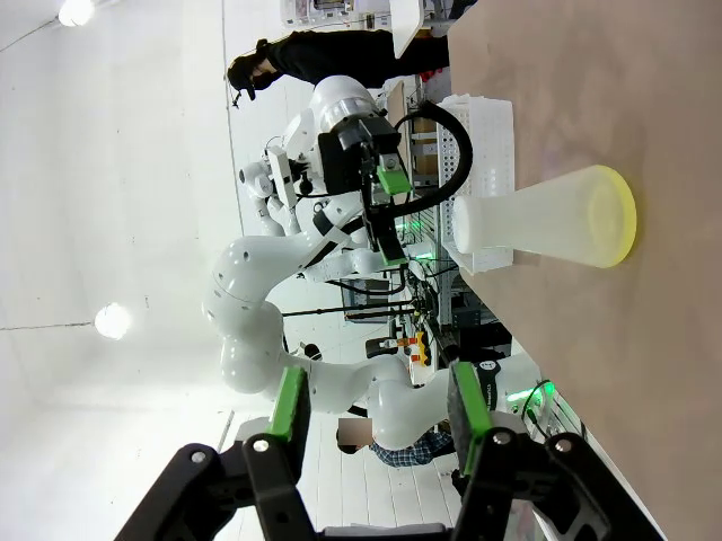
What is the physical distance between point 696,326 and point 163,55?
4.50m

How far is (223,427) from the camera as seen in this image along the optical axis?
361.4cm

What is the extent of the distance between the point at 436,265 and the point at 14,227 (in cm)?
447.0

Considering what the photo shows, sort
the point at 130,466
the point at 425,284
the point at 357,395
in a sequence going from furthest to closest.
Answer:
the point at 130,466 > the point at 425,284 > the point at 357,395

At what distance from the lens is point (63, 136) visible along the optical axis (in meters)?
3.48

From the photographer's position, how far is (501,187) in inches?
23.96

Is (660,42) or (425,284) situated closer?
(660,42)

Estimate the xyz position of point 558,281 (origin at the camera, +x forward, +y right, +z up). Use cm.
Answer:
(49.8, 25.8, -0.6)

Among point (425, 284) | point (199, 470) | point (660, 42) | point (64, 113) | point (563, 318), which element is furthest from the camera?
point (64, 113)

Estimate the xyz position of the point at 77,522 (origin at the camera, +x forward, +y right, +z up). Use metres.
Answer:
(2.370, -2.427, -2.083)

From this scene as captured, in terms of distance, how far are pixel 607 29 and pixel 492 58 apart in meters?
0.32

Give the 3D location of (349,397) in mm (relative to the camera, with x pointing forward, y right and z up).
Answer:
(846, -31, -258)

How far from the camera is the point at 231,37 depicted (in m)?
3.38

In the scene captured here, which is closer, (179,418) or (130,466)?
(130,466)

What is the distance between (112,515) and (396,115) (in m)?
3.63

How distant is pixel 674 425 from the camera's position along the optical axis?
10.75 inches

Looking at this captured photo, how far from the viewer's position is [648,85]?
0.884ft

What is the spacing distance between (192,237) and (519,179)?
4.07 meters

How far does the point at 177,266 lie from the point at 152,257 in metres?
0.31

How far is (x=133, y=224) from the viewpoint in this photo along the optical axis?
156.00 inches

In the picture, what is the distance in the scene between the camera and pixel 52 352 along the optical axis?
12.775ft

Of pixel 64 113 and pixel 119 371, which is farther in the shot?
pixel 119 371

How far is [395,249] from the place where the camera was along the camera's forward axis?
0.43 meters
